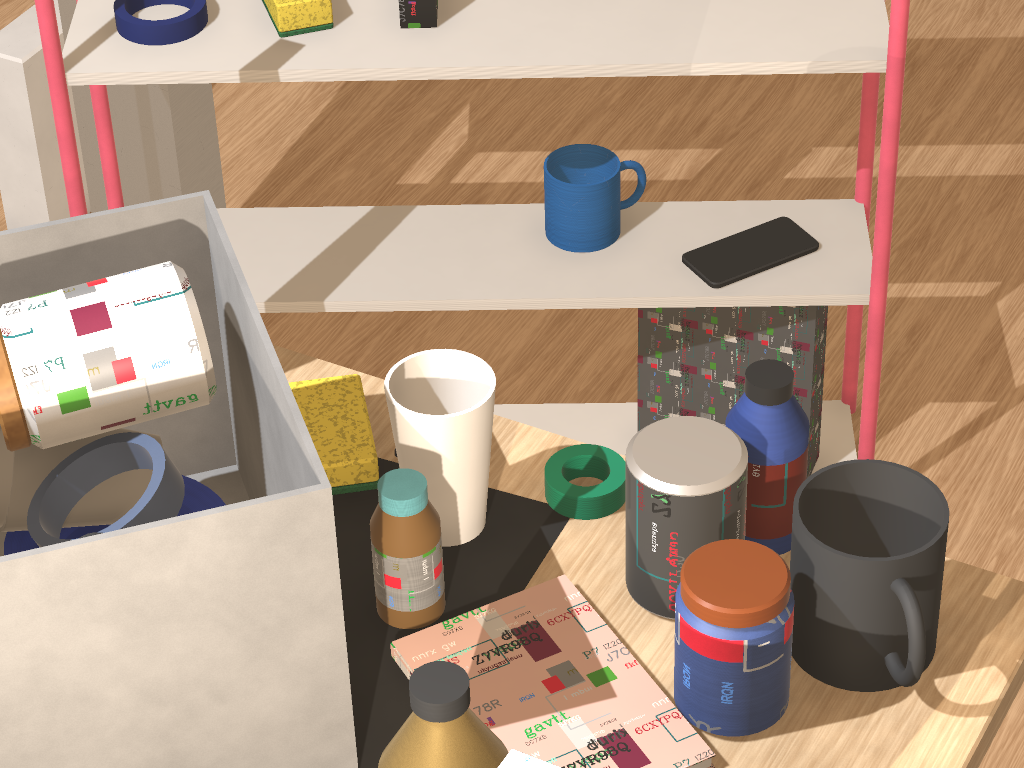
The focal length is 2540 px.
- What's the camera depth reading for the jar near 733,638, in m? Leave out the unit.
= 1.44
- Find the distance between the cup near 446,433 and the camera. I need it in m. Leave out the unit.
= 1.56
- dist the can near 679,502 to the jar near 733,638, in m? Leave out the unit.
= 0.10
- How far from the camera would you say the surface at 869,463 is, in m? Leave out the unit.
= 1.52
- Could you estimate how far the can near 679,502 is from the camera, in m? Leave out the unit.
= 1.51
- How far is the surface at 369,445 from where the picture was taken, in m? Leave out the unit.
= 1.67
